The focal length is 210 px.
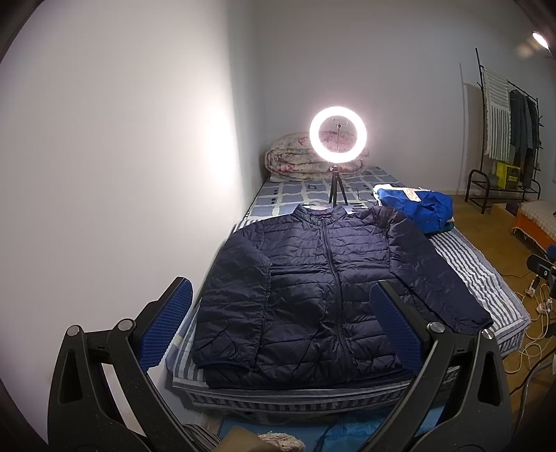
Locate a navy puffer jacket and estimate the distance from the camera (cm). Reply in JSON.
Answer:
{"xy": [323, 289], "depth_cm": 49.6}

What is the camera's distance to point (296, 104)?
5.523 feet

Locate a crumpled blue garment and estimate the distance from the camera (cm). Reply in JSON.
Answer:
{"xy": [420, 207], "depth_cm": 69.1}

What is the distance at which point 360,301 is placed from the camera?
0.455m

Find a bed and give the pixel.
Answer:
(487, 278)

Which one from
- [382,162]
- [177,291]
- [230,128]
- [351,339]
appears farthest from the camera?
[382,162]

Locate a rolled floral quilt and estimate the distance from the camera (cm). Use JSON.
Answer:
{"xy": [288, 162], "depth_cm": 144.5}

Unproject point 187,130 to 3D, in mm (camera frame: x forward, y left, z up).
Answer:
(544, 262, 261)

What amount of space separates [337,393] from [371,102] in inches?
81.46

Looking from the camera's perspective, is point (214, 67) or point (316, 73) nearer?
point (214, 67)

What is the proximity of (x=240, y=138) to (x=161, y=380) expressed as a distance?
1.072 metres

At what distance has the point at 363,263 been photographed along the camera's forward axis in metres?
0.582

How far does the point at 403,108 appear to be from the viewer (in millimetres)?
1581

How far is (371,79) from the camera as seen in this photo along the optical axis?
1.517 m

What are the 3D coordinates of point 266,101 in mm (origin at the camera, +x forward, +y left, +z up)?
(1686, 106, 1050)

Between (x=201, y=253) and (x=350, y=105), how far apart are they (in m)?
1.772

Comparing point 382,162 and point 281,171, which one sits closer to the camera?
point 281,171

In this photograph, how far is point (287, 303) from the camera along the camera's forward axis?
1.594 ft

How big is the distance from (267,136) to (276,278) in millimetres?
1537

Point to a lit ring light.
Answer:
(337, 135)

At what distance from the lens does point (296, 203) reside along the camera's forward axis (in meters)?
1.123

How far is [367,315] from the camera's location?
420 millimetres
